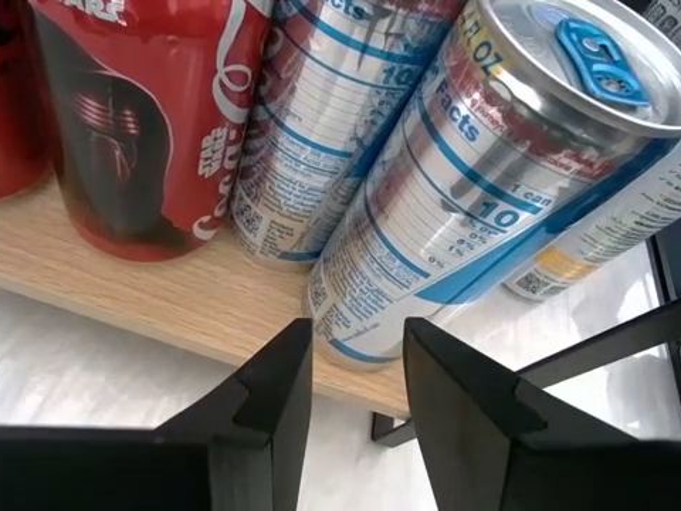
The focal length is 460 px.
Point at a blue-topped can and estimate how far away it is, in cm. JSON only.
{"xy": [558, 98], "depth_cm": 8.2}
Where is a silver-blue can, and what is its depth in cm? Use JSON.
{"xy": [349, 47], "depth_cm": 11.1}
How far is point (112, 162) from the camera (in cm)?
13.0
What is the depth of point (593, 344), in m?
0.112
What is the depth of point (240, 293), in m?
0.190
